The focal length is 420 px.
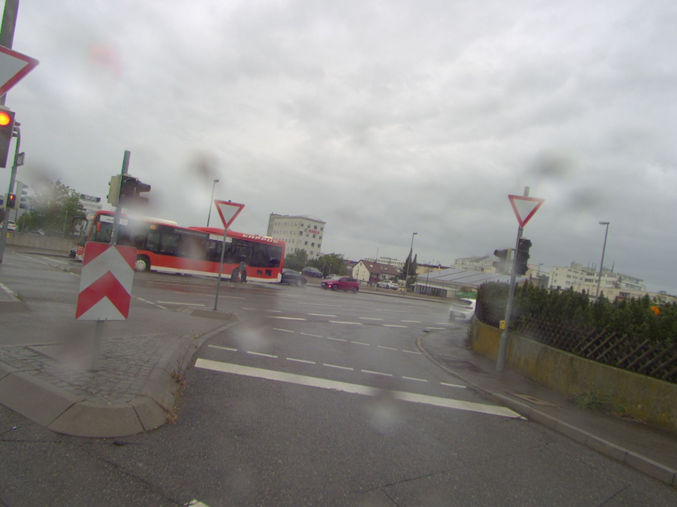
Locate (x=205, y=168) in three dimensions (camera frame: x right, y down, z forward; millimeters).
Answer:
(-3504, -2160, 10991)

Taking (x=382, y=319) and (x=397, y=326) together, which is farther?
(x=382, y=319)

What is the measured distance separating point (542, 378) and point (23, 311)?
10.3 meters

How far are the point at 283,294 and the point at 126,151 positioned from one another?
1598 cm

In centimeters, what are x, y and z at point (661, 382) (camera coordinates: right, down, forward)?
(499, 193, 650)

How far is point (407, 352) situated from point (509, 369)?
2.49 m

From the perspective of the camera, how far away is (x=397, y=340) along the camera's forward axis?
13.4m

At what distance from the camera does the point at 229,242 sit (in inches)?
1019

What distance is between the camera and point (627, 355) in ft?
23.2

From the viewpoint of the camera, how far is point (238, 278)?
24468 mm

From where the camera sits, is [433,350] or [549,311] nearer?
[549,311]

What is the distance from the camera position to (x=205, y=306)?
1321cm

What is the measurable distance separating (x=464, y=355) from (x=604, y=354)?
4.51 meters

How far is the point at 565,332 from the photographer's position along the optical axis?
8.67 m

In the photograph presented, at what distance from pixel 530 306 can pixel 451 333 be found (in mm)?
8018

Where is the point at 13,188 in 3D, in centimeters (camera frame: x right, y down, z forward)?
(-1340, -257, 1704)

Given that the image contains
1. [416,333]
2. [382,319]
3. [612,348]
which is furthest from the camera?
[382,319]

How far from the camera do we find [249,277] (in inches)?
1058

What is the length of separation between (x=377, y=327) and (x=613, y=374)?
9571 mm

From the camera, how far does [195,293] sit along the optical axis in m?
4.45

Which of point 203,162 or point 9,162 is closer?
point 9,162

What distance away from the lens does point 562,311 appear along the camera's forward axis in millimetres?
9183

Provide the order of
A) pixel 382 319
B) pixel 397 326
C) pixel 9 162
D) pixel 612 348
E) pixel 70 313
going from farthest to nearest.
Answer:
1. pixel 382 319
2. pixel 397 326
3. pixel 70 313
4. pixel 612 348
5. pixel 9 162
